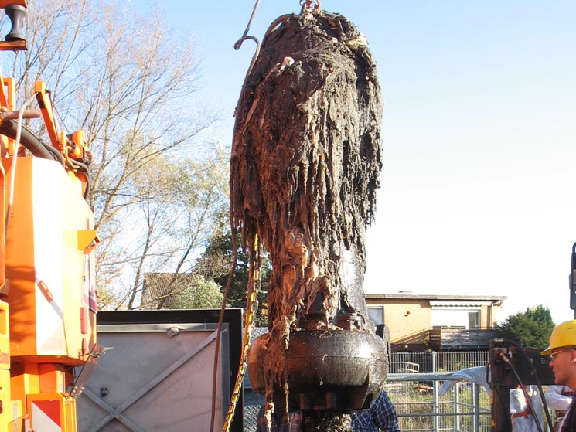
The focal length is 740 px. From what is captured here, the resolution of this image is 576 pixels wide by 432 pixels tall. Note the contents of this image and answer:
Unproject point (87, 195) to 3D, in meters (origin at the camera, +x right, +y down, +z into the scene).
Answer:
(-1.48, -0.15, 5.44)

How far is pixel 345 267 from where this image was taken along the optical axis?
3.03 metres

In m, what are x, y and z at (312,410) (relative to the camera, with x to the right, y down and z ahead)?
(0.10, 0.78, 2.95)

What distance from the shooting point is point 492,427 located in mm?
5173

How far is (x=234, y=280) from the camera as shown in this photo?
2187 centimetres

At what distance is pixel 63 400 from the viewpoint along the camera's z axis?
410cm

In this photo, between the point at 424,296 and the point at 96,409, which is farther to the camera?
the point at 424,296

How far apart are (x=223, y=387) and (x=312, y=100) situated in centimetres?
419

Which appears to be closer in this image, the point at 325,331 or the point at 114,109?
the point at 325,331

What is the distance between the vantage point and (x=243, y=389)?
6614 mm

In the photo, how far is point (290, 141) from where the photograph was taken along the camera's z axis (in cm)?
293

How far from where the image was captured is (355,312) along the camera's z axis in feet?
9.79

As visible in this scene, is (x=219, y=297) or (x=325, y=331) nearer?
(x=325, y=331)

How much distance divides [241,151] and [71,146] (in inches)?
95.9

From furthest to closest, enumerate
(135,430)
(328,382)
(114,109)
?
(114,109) > (135,430) > (328,382)

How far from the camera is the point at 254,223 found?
3.20m

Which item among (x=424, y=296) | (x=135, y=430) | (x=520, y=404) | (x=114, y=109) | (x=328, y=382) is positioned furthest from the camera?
(x=424, y=296)

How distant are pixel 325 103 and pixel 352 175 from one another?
13.5 inches

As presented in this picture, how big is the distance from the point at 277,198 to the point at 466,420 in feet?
27.8

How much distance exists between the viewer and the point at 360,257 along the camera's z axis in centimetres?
315

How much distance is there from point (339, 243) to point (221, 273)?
1926cm

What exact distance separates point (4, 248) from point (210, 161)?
1960cm

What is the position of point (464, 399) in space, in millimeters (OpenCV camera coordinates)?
(2793, 2915, 11696)
